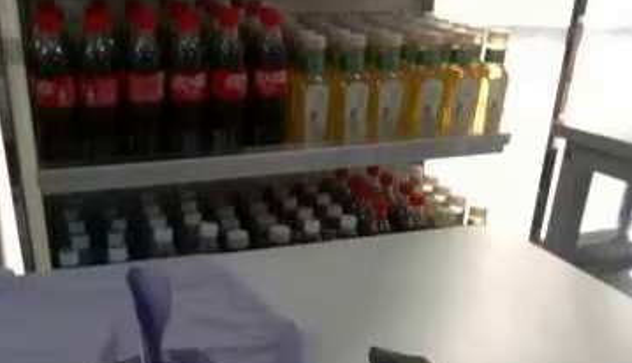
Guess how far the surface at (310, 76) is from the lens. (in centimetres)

102.3

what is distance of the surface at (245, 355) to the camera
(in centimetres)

34.1

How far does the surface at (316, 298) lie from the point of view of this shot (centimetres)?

41.4

